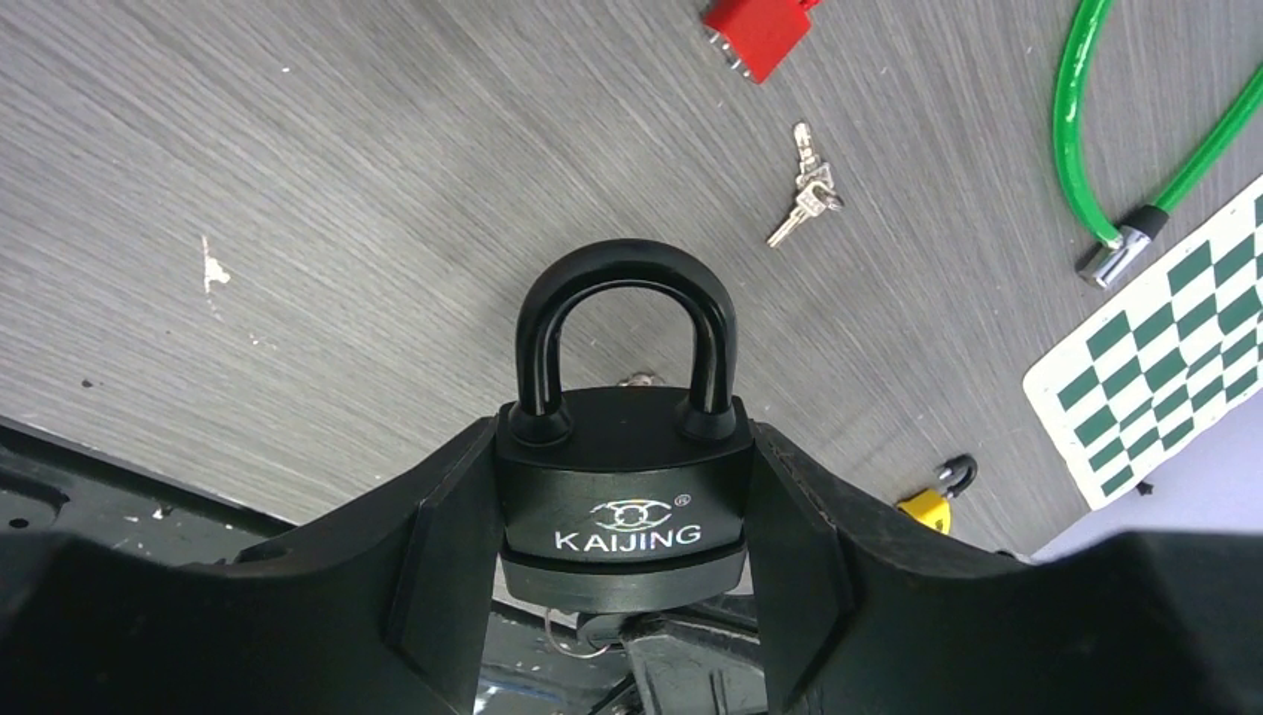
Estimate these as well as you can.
For the black KAIJING padlock at pixel (623, 477), the width is 0.052m.
The distance between the lens and the black KAIJING padlock at pixel (623, 477) is 0.121m.
